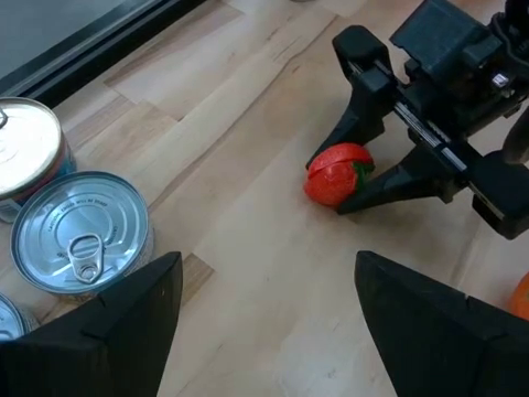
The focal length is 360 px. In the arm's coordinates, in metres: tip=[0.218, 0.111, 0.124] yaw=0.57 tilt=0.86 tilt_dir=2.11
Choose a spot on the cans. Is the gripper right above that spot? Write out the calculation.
Cans: pixel (82, 234)
Where the gripper would land: (247, 336)
Gap right in the image ≈ -0.106 m
Gap up in the image ≈ 0.056 m
Image right, in the arm's axes = (cos(yaw), sin(yaw)) = (cos(0.57), sin(0.57)) = (0.842, 0.540)
Image up, in the arm's axes = (-sin(yaw), cos(yaw)) = (-0.540, 0.842)
Move = gap right × image right + gap up × image up = -0.106 × (0.842, 0.540) + 0.056 × (-0.540, 0.842) = (-0.119, -0.010) m
Target = tip + move = (0.218, 0.111) + (-0.119, -0.010) = (0.099, 0.101) m
Distance to move = √((-0.119)² + (-0.010)²) = 0.119 m
Lined up (within 0.02 m)? 0.119 ≥ 0.02, so no
